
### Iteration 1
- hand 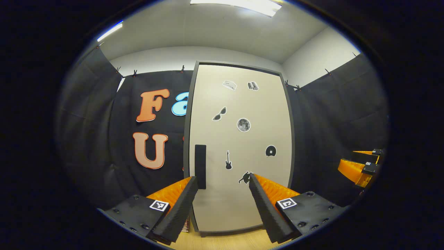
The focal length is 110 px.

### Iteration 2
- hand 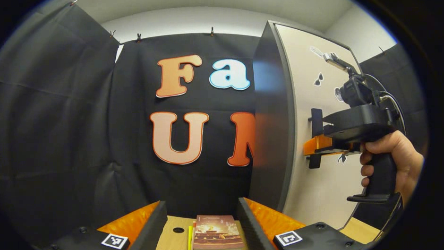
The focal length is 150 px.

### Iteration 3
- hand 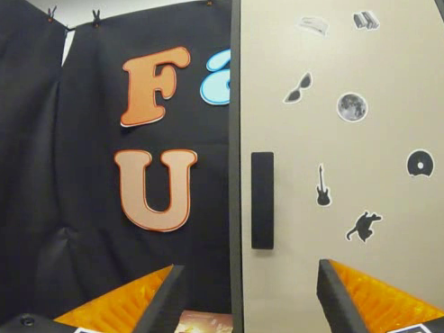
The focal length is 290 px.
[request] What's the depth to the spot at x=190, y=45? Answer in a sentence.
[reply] In this image, the depth of the spot at x=190, y=45 is roughly 0.985 m.
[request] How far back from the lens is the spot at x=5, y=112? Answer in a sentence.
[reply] The spot at x=5, y=112 is at a depth of 0.805 m.
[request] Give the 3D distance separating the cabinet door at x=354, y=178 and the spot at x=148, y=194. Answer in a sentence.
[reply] The actual distance between the cabinet door at x=354, y=178 and the spot at x=148, y=194 is close to 0.732 m.
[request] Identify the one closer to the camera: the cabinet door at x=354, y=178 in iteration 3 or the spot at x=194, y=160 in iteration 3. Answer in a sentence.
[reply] In the comparison between the cabinet door at x=354, y=178 in iteration 3 and the spot at x=194, y=160 in iteration 3, the closer to the camera is the cabinet door at x=354, y=178 in iteration 3.
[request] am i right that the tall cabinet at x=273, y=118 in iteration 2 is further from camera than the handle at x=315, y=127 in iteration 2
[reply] Yes
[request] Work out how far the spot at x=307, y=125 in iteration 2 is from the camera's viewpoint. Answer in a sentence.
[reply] Along the camera's viewing axis, the spot at x=307, y=125 in iteration 2 is 0.330 m out.
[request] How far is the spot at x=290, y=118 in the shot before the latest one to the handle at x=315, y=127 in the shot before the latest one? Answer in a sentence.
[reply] The segment joining the spot at x=290, y=118 in the shot before the latest one and the handle at x=315, y=127 in the shot before the latest one has a length of 0.069 m.
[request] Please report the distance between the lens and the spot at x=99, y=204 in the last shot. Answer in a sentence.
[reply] From the lens, the spot at x=99, y=204 in the last shot is about 1.007 m away.
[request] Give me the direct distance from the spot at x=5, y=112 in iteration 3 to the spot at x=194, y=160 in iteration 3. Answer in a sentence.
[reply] The vector from the spot at x=5, y=112 in iteration 3 to the spot at x=194, y=160 in iteration 3 has a length of 0.725 m.
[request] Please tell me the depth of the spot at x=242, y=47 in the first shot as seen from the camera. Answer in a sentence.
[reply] The spot at x=242, y=47 in the first shot lies at roughly 1.609 m from the camera.
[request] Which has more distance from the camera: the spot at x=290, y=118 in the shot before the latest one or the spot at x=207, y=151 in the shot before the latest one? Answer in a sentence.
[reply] Looking at the spot at x=207, y=151 in the shot before the latest one and the spot at x=290, y=118 in the shot before the latest one, the one further back is the spot at x=207, y=151 in the shot before the latest one.
